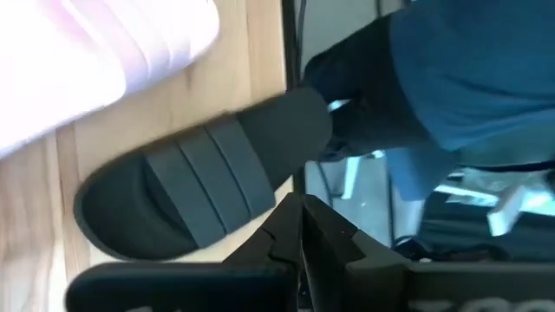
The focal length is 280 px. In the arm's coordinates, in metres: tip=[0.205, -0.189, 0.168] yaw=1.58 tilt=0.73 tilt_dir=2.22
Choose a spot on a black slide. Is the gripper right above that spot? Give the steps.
Black slide: at (186, 189)
Going straight down, the gripper lands at: (194, 192)
Error right in the picture ~ -0.006 m
Error up in the picture ~ 0.002 m
Picture right, in the arm's axes = (cos(yaw), sin(yaw)) = (cos(1.58), sin(1.58)) = (-0.009, 1.000)
Picture up, in the arm's axes = (-sin(yaw), cos(yaw)) = (-1.000, -0.009)
Move = error right * picture right + error up * picture up = -0.006 * (-0.009, 1.000) + 0.002 * (-1.000, -0.009) = (-0.002, -0.006) m
New position = tip + move = (0.205, -0.189) + (-0.002, -0.006) = (0.203, -0.195) m
Distance to move = sqrt((-0.002)**2 + (-0.006)**2) = 0.006 m
Lined up (within 0.02 m)? 0.006 < 0.02, so yes
